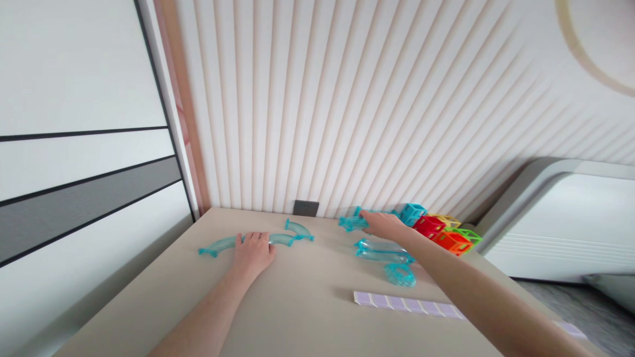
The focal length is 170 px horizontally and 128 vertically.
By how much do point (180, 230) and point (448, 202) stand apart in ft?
2.98

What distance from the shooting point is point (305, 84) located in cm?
39.4

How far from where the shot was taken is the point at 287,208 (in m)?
0.63

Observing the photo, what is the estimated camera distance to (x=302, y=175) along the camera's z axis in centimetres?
54.6

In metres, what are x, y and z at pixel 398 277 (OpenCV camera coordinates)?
(0.194, 0.317, 0.422)

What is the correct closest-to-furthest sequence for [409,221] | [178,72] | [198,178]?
[178,72], [198,178], [409,221]

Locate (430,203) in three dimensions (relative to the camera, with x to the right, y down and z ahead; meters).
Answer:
(0.398, 0.120, 0.639)

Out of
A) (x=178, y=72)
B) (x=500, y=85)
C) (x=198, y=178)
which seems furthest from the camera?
(x=198, y=178)

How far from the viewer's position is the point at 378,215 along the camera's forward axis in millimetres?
465

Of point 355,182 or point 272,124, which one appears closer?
point 272,124

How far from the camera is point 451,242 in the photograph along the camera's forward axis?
45.3cm

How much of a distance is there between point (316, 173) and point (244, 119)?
291 millimetres

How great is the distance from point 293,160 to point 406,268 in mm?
493

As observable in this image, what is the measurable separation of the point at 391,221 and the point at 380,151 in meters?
0.26

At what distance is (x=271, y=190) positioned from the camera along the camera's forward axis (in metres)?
0.58

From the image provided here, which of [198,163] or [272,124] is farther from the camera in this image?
[198,163]

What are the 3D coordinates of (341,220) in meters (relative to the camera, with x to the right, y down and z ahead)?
(0.069, 0.168, 0.510)

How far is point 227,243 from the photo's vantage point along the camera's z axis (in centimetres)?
42.5

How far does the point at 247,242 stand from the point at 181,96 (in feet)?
1.69

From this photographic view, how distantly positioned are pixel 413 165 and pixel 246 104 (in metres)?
0.53

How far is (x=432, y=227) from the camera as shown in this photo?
1.756 ft

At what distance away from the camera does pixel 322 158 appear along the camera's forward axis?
0.51 meters

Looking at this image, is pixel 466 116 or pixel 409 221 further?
pixel 409 221
